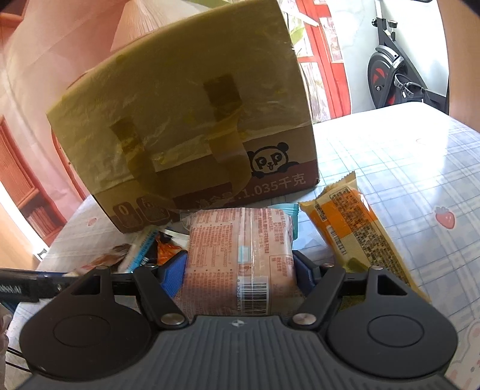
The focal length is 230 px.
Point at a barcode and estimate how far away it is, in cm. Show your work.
Location: (254, 296)
Endpoints: (237, 297), (268, 298)
Size in the image = sqrt((268 - 237)^2 + (298 - 297)^2) = 31 px
Actual size: about 1.5 cm
Depth = focal length * actual size / size in the image = 230 * 1.5 / 31 = 11.1 cm
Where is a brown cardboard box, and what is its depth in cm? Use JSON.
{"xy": [186, 119], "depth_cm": 20.9}
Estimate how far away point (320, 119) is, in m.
0.605
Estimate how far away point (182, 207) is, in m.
0.274
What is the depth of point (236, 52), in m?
0.170
